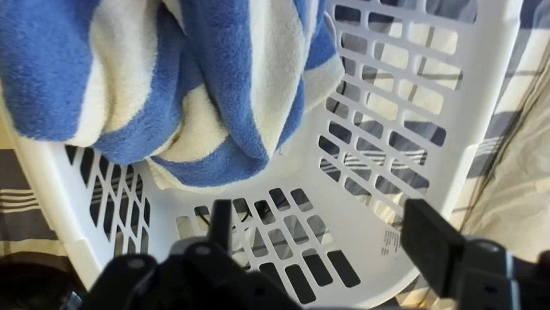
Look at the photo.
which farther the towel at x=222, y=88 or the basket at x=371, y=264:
The basket.
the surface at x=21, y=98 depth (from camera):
22 cm.
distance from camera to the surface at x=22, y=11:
21 cm.
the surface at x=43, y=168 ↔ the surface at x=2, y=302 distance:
35 cm.
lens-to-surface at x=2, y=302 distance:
50 cm.
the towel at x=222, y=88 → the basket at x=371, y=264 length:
33 cm.
